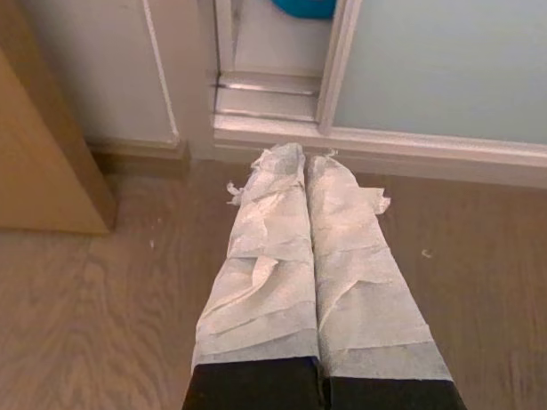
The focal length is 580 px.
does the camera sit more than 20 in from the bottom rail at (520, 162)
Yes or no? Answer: yes
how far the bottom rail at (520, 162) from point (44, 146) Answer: Looks like 57.1 cm.
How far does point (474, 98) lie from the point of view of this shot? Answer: Depth: 65.0 cm.
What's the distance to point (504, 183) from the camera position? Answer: Around 78.9 cm.
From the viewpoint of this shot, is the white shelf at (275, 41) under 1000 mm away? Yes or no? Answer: yes
